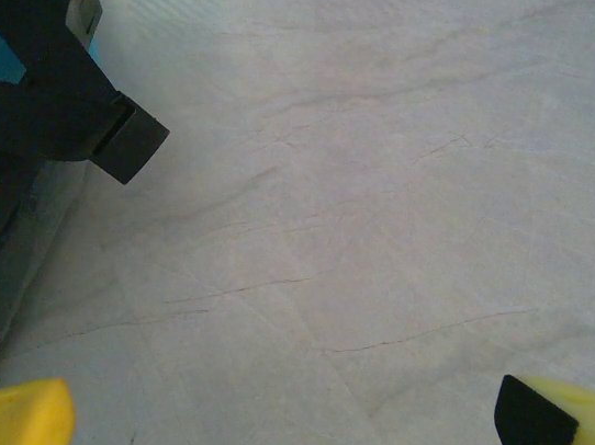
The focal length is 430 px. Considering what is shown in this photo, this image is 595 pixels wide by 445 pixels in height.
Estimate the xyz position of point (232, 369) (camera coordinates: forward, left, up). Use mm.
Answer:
(158, 24, -55)

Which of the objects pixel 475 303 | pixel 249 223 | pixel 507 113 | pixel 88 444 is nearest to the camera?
pixel 88 444

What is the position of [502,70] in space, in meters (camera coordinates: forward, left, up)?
(0.272, -0.125, 0.093)

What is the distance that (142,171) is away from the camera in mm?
230

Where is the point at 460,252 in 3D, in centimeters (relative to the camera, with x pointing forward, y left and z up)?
(18.6, -6.9, -1.3)

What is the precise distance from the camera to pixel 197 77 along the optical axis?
0.938ft

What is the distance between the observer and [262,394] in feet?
0.497

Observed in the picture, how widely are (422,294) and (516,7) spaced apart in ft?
0.852

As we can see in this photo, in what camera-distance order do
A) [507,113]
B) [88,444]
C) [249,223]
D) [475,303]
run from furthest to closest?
[507,113]
[249,223]
[475,303]
[88,444]

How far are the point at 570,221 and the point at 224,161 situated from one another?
6.57 inches

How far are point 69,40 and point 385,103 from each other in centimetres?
16.8

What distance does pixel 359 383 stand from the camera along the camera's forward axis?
0.152m

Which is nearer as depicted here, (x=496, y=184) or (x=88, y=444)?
(x=88, y=444)

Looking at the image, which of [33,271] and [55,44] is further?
[33,271]

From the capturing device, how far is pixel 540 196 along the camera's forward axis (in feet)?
0.671

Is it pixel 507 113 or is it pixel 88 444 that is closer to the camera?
pixel 88 444

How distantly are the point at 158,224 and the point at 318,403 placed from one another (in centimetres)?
11.3

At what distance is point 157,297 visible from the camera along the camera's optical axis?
0.179m

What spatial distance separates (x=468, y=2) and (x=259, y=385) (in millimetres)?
317

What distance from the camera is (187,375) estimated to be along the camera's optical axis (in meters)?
0.157

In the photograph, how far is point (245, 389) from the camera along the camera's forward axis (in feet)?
0.500

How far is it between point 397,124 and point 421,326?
0.123 m

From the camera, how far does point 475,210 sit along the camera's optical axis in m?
0.201
